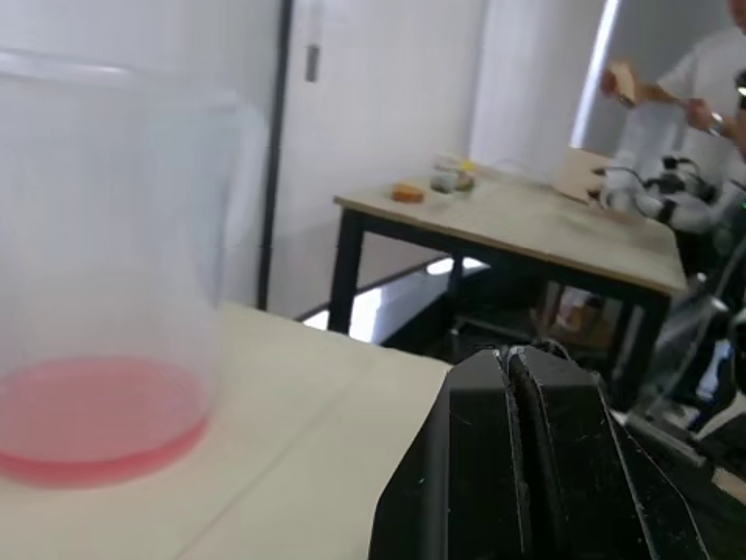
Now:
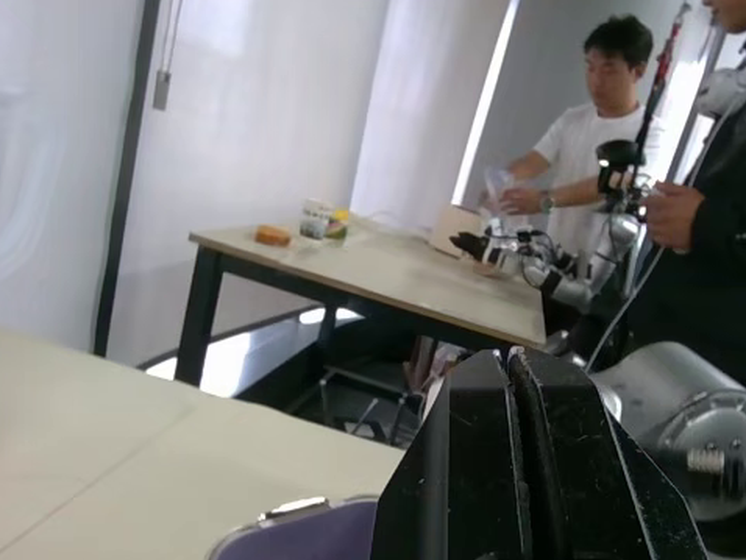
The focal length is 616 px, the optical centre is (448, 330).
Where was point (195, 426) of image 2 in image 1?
[375, 373]
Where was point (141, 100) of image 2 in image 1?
[284, 74]
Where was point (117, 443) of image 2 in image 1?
[316, 388]
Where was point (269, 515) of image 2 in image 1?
hidden
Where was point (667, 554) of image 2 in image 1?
on the gripper
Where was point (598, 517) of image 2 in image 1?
on the gripper
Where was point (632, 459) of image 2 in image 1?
on the gripper
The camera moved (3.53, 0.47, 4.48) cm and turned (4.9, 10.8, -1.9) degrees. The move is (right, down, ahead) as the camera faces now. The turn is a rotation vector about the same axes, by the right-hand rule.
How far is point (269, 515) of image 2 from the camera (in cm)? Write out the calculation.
In image 1: hidden, so can't triangulate
Depth by eye ≈ 32.7 cm
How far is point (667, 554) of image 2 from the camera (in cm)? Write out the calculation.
In image 1: it moves with the camera, so can't triangulate
Depth by eye ≈ 6.0 cm
